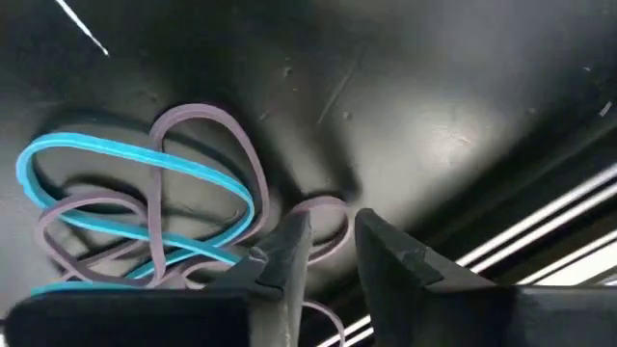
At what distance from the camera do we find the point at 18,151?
3.14 inches

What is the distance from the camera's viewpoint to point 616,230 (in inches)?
4.43

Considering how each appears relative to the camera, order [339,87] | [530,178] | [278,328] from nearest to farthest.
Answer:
[278,328], [339,87], [530,178]

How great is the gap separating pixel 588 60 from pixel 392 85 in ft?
0.190

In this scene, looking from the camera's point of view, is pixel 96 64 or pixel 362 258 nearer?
pixel 96 64

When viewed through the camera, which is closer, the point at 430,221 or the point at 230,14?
the point at 230,14

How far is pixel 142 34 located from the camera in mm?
66

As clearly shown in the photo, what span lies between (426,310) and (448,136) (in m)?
0.058

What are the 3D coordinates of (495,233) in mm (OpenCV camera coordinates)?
(72, 23, 120)

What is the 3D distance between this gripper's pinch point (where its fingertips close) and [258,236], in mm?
29

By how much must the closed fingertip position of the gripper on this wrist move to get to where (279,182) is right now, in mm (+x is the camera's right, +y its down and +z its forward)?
(-19, -16, -10)

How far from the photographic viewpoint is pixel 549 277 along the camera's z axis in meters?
0.130

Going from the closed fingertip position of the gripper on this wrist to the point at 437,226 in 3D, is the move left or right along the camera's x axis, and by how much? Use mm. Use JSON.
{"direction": "right", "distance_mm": 42}

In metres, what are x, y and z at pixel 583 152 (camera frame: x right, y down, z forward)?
(0.093, -0.007, 0.105)

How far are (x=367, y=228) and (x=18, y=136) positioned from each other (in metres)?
0.093

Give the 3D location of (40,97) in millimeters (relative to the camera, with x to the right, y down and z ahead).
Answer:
(-62, -18, 72)

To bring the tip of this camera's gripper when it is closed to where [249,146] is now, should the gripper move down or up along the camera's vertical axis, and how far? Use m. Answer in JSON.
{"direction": "up", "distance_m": 0.026}

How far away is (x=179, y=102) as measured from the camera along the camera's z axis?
0.077 meters

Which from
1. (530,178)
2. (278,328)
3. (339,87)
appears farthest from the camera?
(530,178)

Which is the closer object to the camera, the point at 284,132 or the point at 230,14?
the point at 230,14

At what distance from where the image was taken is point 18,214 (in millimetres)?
93

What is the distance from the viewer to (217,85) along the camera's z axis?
76 mm

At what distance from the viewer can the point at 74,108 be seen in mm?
74

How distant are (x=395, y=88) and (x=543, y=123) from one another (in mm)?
55

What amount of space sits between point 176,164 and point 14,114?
0.038 metres

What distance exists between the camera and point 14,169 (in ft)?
0.272
